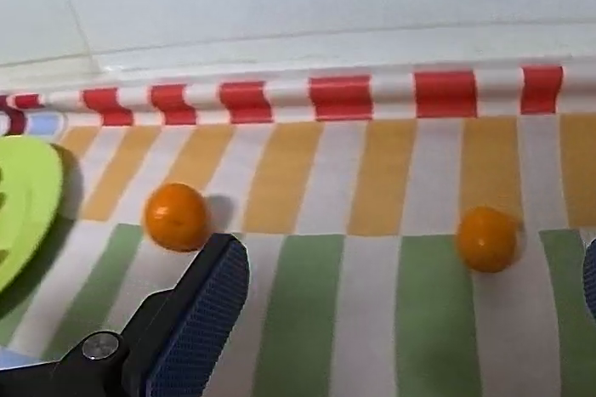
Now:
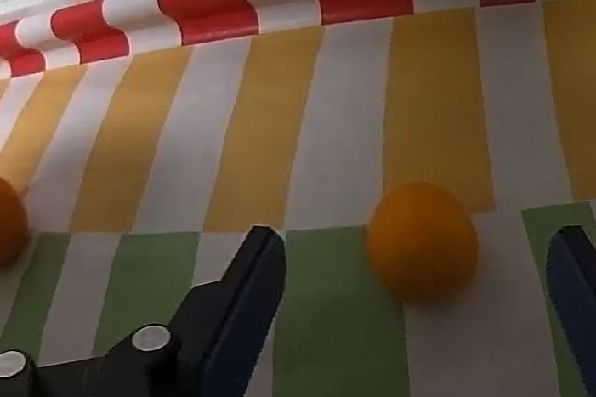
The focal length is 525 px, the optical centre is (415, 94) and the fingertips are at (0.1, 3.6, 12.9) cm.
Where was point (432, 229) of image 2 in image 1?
[495, 234]
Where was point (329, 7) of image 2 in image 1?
[422, 107]
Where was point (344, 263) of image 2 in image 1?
[438, 254]
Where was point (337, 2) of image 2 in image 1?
[427, 105]
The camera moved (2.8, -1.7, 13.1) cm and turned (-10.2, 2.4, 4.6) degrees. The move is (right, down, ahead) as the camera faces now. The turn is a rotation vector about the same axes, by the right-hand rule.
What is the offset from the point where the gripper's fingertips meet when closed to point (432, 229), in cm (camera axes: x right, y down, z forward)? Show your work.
Match in image 1: (495, 234)
Lens distortion: small
With the camera's turn undone = (495, 234) rotated by (10.2, -2.4, -4.6) degrees = (477, 131)
Disparity in y = 131 - 229 = -98 px
Pixels from centre = 131 - 94 = 37 px
Depth = (focal length × move down - pixels from centre × move ahead) / disparity = (525 × (-1.7) - 37 × 13.1) / (-98) = (-892.5 - 484.7) / (-98) = -1377.2 / (-98) = 14.1 cm
Right of the camera = (x - centre x) × depth / focal length = (432 - 415) × 14.1 / 525 = 0.5 cm
Down from the camera = (y - centre y) × depth / focal length = (229 - 94) × 14.1 / 525 = 3.6 cm
Offset = (right, down, depth) - fingertips = (0.5, 3.6, 14.1) - (0.1, 3.6, 12.9) = (0.4, 0.0, 1.2) cm
Between the fingers? maybe
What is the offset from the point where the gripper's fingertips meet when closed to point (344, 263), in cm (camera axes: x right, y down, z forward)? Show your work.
Match in image 1: (438, 254)
Lens distortion: small
With the camera's turn undone = (438, 254) rotated by (10.2, -2.4, -4.6) degrees = (424, 155)
Disparity in y = 155 - 263 = -108 px
Pixels from centre = 155 - 94 = 61 px
Depth = (focal length × move down - pixels from centre × move ahead) / disparity = (525 × (-1.7) - 61 × 13.1) / (-108) = (-892.5 - 799.1) / (-108) = -1691.6 / (-108) = 15.7 cm
Right of the camera ≈ -2.2 cm
Down from the camera ≈ 5.3 cm
Offset = (right, down, depth) - fingertips = (-2.2, 5.3, 15.7) - (0.1, 3.6, 12.9) = (-2.3, 1.7, 2.8) cm
Between the fingers? no
